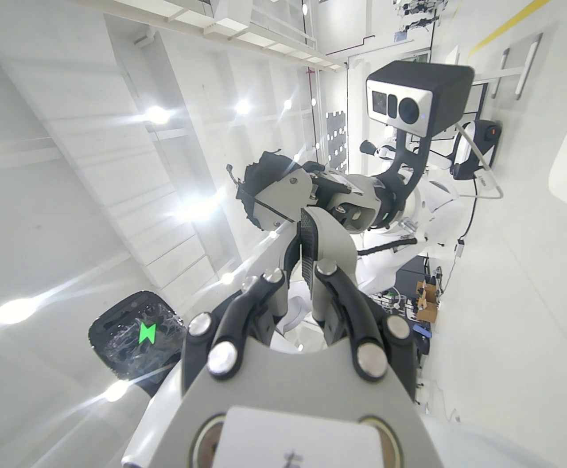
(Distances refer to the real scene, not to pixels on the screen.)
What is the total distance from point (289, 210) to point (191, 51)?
6247 millimetres

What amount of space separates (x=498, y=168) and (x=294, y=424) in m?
3.103

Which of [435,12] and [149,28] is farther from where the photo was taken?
[435,12]

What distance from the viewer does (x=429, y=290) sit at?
398.2cm

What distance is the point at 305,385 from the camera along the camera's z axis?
0.052 metres

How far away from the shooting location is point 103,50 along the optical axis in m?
3.451

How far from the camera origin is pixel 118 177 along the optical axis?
12.346ft

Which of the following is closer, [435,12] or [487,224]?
[487,224]

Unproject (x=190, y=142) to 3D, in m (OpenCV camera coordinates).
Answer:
(-2.671, -1.840, 4.758)

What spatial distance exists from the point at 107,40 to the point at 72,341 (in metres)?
5.442

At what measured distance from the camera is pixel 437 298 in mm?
3904

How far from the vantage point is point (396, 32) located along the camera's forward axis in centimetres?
655.5

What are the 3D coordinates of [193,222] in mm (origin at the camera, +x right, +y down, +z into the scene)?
(-2812, 106, 5151)

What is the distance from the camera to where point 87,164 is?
3415 millimetres

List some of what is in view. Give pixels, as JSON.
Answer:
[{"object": "zip tie", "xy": [230, 172]}]

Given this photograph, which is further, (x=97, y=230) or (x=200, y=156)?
(x=200, y=156)

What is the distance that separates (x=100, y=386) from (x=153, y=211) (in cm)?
355.4

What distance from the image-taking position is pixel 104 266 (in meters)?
3.957
